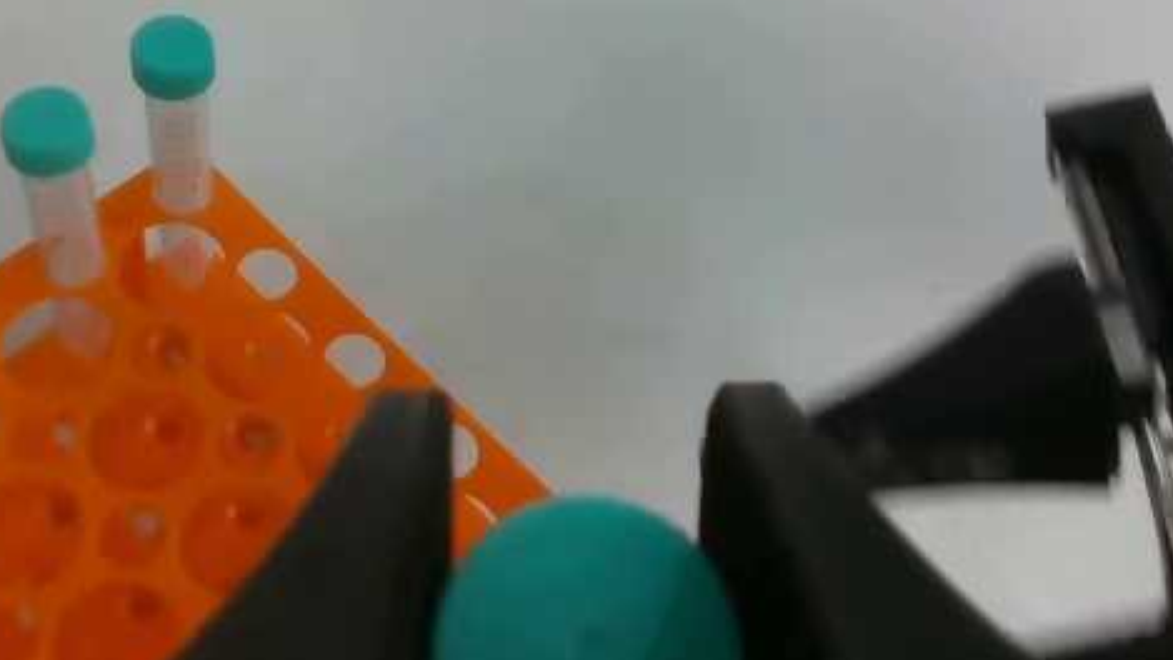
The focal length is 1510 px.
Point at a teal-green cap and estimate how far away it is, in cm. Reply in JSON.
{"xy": [171, 48], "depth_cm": 36.5}
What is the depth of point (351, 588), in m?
0.090
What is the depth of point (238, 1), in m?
0.512
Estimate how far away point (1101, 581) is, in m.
0.434
